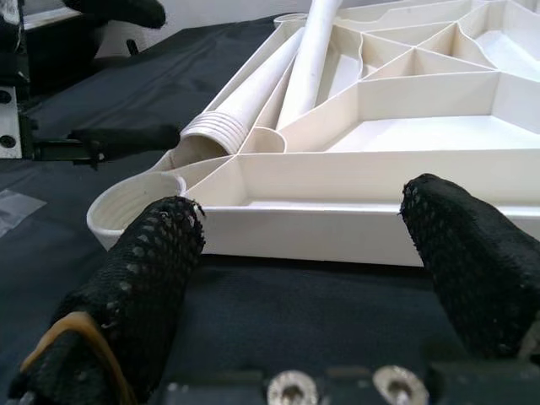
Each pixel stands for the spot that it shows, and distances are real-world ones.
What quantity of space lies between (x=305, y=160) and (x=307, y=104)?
91 mm

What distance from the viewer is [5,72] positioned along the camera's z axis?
0.14 metres

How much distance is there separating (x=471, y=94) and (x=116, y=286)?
0.27 meters

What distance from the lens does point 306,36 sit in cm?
34.0

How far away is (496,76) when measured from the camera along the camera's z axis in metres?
0.24

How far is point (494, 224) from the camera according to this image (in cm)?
6.9

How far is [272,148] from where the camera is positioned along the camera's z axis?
0.23 meters

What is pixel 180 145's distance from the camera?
213mm

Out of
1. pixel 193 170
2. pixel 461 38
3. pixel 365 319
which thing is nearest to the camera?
pixel 365 319

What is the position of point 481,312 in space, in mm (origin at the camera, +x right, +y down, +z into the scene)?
(40, 22, 66)

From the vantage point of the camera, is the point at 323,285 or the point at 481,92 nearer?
the point at 323,285

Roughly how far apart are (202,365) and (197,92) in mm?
306

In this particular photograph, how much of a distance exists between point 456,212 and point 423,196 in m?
0.01

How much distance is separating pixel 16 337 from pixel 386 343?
16.5cm

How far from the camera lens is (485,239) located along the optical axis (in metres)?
0.07

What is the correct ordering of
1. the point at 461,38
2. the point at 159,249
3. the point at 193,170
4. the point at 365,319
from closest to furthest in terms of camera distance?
the point at 159,249
the point at 365,319
the point at 193,170
the point at 461,38

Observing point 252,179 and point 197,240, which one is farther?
point 252,179

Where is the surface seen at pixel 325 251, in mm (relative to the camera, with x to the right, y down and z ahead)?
(25, 25, 162)

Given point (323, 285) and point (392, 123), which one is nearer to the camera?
point (323, 285)

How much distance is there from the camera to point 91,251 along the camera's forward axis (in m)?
0.20

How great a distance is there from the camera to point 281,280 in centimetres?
16.3

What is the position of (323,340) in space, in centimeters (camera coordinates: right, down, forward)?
(2.0, 5.7, 13.8)

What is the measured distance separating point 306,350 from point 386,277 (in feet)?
0.16
